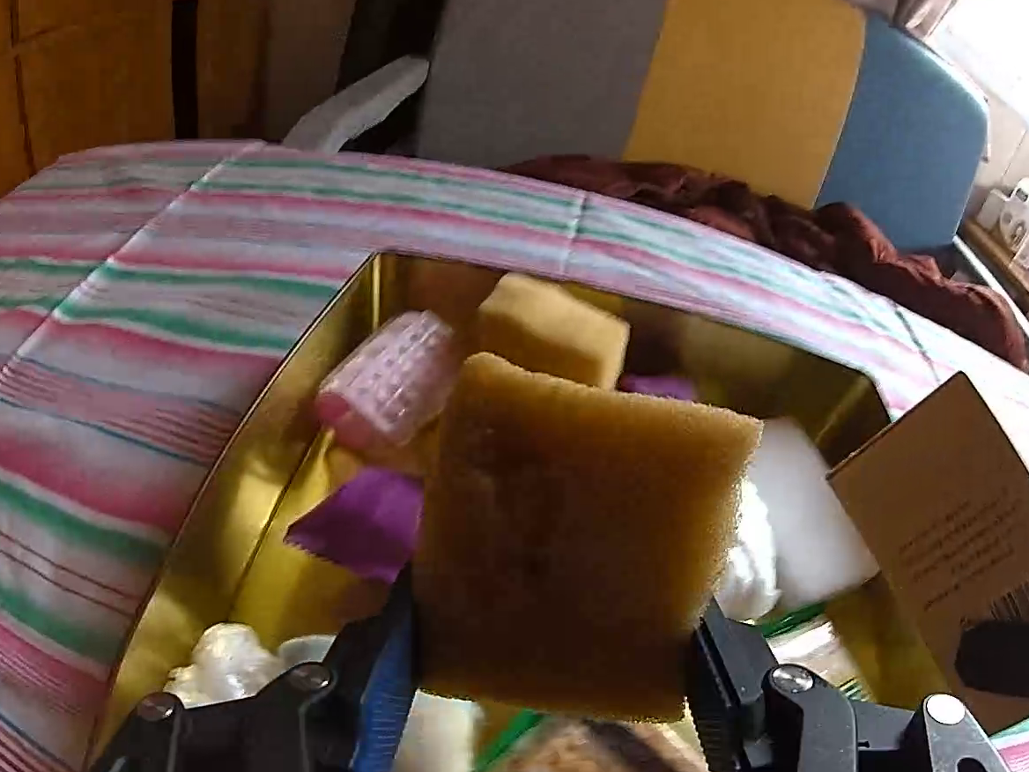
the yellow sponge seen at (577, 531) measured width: 55 mm
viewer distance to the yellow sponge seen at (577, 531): 91 mm
